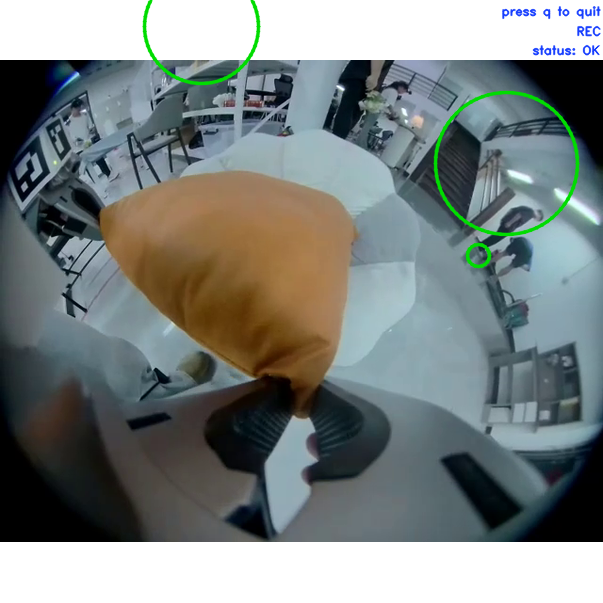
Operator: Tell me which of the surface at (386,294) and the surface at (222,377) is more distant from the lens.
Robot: The surface at (222,377)
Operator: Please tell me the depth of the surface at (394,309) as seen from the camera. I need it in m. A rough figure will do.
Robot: 0.36m
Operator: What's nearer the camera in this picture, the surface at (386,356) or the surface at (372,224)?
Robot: The surface at (372,224)
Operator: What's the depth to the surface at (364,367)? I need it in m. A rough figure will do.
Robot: 0.61m
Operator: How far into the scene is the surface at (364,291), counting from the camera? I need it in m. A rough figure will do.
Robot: 0.38m
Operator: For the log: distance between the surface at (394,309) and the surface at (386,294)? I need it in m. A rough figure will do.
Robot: 0.05m
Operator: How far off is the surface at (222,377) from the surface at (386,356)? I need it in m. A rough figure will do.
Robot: 0.77m
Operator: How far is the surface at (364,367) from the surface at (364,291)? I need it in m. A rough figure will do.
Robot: 0.42m
